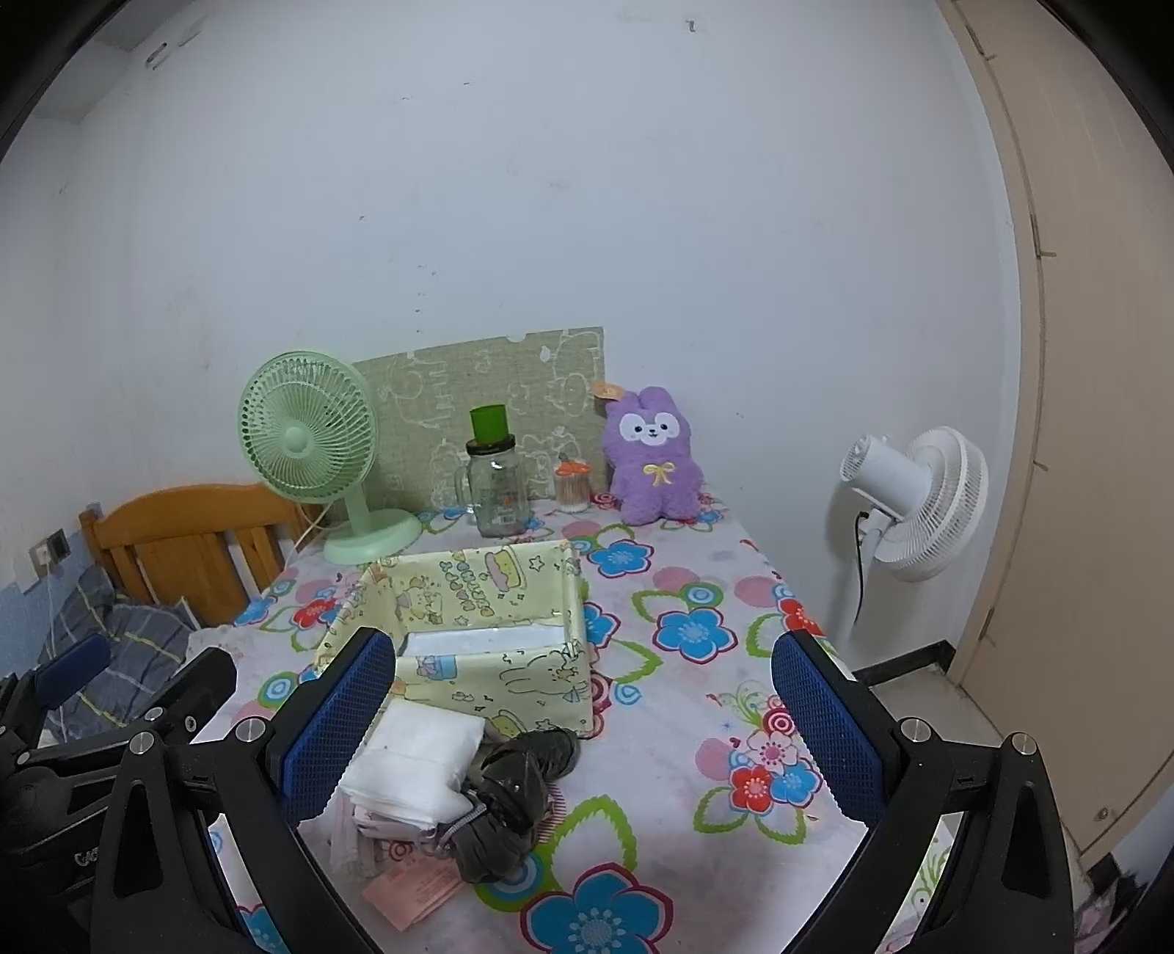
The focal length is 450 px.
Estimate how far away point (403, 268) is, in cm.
62.7
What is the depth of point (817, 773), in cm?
24.5
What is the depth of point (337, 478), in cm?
54.1
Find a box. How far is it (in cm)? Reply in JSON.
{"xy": [511, 604], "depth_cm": 42.1}
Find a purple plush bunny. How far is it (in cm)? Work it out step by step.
Position in the image: (658, 478)
Opposite edges: (612, 464), (690, 449)
Span in the image = √((690 - 612)² + (464 - 449)²) = 79 px
Actual span ≈ 11.8 cm
Distance from the camera = focal length · actual span / span in the image = 450 · 11.8 / 79 = 67.2 cm
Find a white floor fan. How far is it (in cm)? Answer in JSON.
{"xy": [927, 494], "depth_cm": 59.6}
